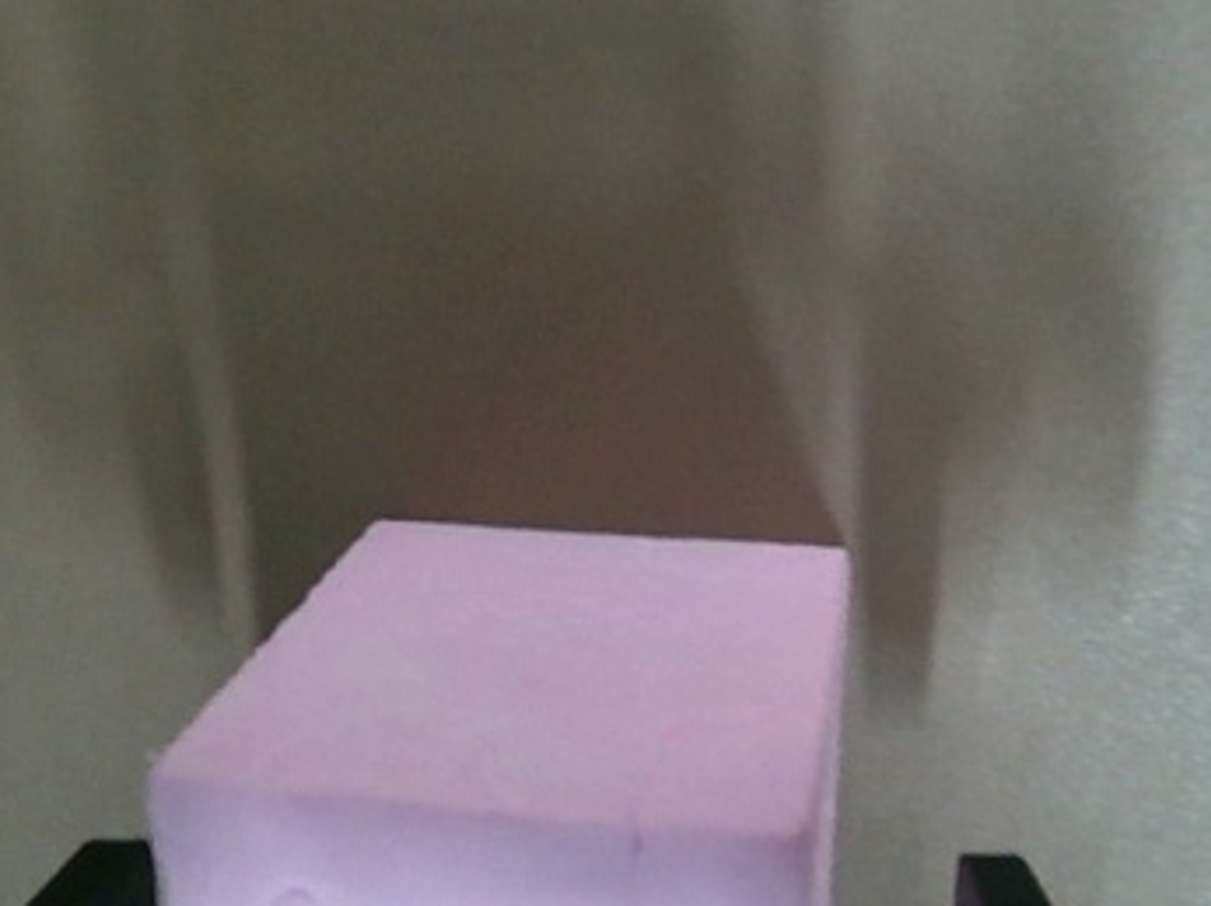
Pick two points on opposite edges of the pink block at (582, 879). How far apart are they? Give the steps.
Actual size ≈ 5.8 cm
Endpoints: (166, 879), (824, 879)
Size in pixels = 824 - 166 = 658 px
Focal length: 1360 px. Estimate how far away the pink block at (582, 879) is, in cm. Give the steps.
Distance from the camera = focal length × actual size / size in pixels = 1360 × 5.8 / 658 = 12.0 cm
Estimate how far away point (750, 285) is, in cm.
16.0
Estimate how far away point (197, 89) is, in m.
0.163
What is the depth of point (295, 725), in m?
0.127
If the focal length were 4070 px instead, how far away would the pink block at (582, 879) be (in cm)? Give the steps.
Distance from the camera = focal length × actual size / size in pixels = 4070 × 5.8 / 658 = 35.9 cm
